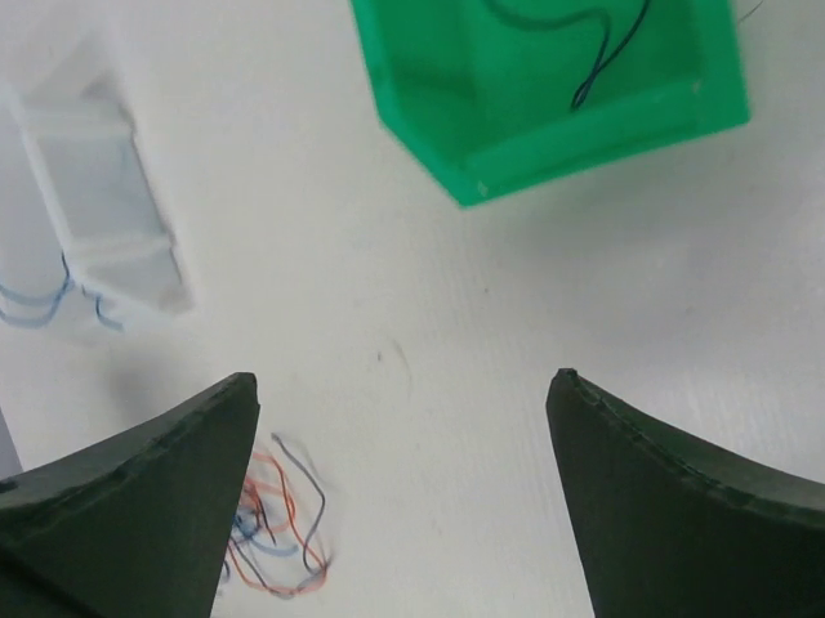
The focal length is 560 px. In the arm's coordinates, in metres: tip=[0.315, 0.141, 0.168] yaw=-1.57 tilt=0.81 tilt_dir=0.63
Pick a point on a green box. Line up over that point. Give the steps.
Green box: pixel (533, 143)
Going straight down, the gripper lands at: (569, 281)
Offset right in the picture ~ -0.005 m
Offset up in the picture ~ 0.065 m
Picture right, in the arm's axes = (cos(yaw), sin(yaw)) = (cos(-1.57), sin(-1.57)) = (0.001, -1.000)
Picture up, in the arm's axes = (-sin(yaw), cos(yaw)) = (1.000, 0.001)
Move = offset right * picture right + offset up * picture up = -0.005 * (0.001, -1.000) + 0.065 * (1.000, 0.001) = (0.065, 0.005) m
Goal = tip + move = (0.315, 0.141) + (0.065, 0.005) = (0.380, 0.146) m
Distance to move = sqrt(0.065**2 + 0.005**2) = 0.065 m
Lined up already (within 0.02 m)? 0.065 >= 0.02, so no
